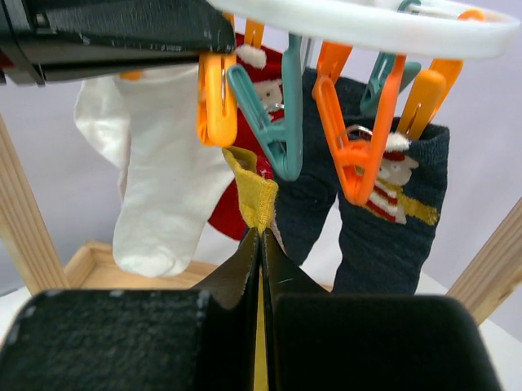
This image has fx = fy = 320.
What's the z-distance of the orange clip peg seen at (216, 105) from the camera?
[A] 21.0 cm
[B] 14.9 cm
B
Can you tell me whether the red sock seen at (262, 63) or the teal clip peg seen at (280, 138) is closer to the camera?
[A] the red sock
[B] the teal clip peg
B
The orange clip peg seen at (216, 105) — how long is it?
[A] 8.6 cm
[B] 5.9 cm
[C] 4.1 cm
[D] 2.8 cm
C
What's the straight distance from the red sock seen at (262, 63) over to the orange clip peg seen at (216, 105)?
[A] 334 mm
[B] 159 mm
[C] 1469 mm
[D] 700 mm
B
